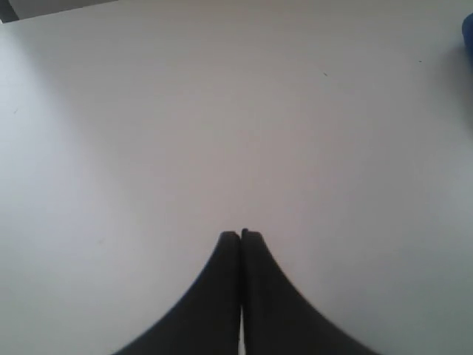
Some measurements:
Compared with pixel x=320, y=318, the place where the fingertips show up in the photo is higher.
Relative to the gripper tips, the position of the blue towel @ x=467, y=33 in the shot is higher.
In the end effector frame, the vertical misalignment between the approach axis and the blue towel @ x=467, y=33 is 62 millimeters up.
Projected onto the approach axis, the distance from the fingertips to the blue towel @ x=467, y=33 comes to 297 millimeters.
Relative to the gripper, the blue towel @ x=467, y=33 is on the right.
